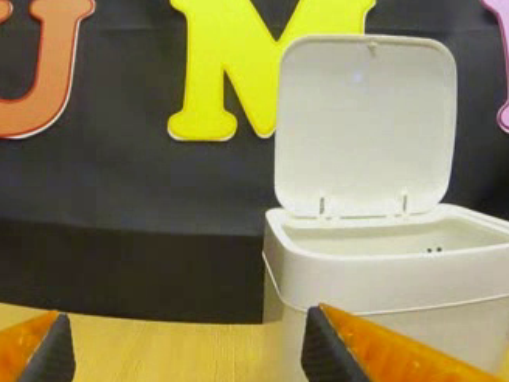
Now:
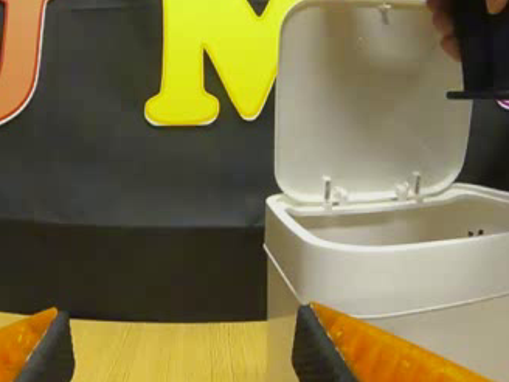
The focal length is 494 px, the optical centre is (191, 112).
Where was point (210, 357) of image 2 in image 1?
[214, 357]
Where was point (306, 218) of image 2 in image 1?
[300, 231]
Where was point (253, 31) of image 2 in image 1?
[271, 55]
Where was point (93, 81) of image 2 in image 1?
[121, 96]
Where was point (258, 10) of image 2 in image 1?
[275, 35]
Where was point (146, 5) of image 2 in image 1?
[172, 27]
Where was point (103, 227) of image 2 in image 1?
[125, 231]
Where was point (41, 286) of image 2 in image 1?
[64, 285]
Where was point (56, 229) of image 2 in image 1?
[82, 231]
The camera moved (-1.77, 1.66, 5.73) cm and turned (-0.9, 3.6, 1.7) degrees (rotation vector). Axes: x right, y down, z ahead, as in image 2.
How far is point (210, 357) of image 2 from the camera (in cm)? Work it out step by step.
In image 1: (214, 357)
Lens distortion: too large to triangulate
Depth by eye: about 54.3 cm
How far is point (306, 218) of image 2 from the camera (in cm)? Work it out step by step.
In image 1: (300, 231)
Lens distortion: too large to triangulate
Depth by eye: about 37.9 cm
